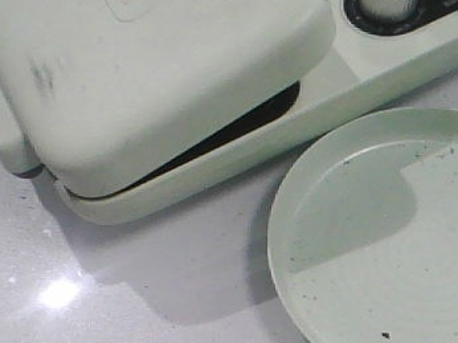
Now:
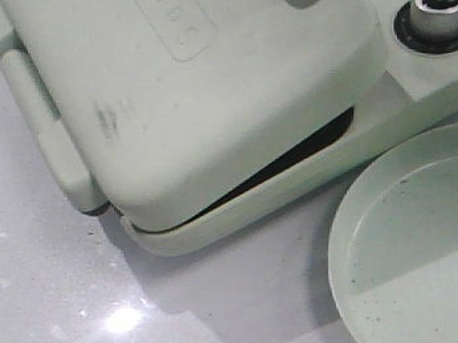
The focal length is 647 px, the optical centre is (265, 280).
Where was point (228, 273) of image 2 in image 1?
[166, 245]
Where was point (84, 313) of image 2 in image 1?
[13, 280]
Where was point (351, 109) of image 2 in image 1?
[296, 84]
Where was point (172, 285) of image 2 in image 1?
[108, 255]
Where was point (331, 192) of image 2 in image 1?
[275, 169]
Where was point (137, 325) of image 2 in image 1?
[69, 294]
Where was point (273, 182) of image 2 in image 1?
[215, 154]
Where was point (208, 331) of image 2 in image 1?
[143, 304]
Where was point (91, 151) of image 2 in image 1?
[25, 110]
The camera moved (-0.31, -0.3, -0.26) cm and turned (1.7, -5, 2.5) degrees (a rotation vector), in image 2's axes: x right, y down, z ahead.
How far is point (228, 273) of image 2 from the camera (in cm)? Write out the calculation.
In image 1: (166, 245)
Lens distortion: small
Without the rotation = (166, 245) rotated by (-1.7, 5, -2.5) degrees = (222, 268)
Disparity in x = 222 - 228 = -6 px, too small to triangulate
Estimated depth ≈ 39.7 cm
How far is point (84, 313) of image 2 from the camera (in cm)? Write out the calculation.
In image 1: (13, 280)
Lens distortion: small
Without the rotation = (13, 280) rotated by (-1.7, 5, -2.5) degrees = (77, 308)
Disparity in x = 77 - 84 = -7 px, too small to triangulate
Estimated depth ≈ 39.8 cm
